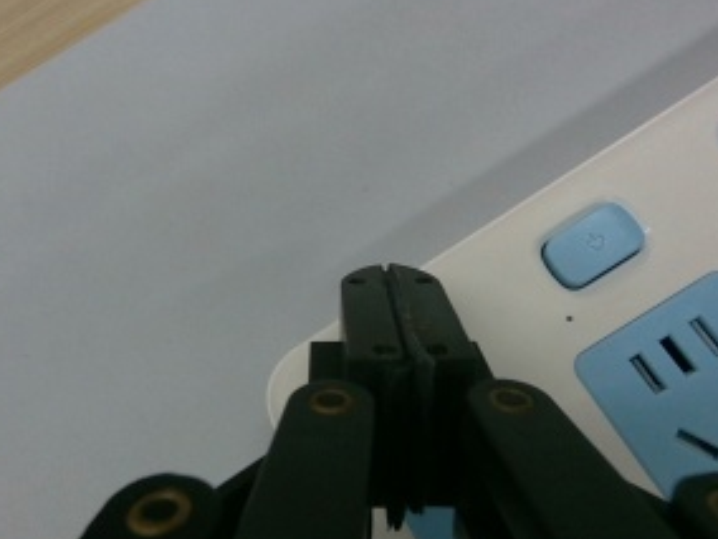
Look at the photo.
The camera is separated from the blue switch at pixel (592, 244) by 10.7 cm.
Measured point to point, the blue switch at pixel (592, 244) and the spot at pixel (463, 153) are 5.5 cm apart.
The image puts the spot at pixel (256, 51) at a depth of 17.4 cm.
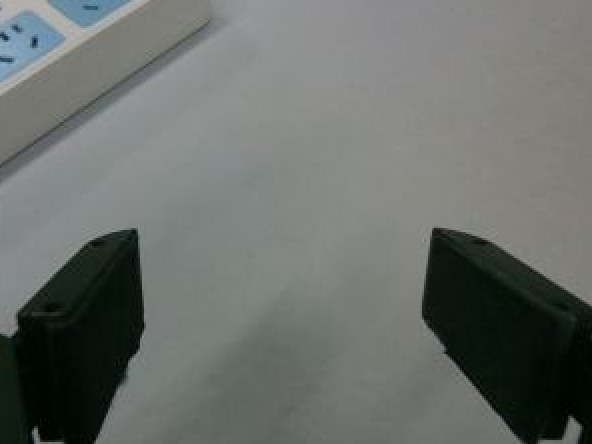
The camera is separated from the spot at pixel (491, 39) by 21.2 cm.
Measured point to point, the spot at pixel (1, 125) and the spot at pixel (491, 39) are 21.8 cm apart.
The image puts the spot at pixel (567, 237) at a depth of 15.9 cm.
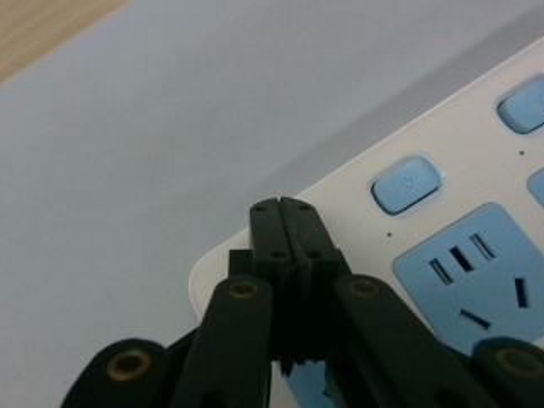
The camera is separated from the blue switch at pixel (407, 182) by 10.7 cm.
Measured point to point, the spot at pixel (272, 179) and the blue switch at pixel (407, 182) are 5.7 cm apart.
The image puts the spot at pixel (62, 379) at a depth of 14.8 cm.
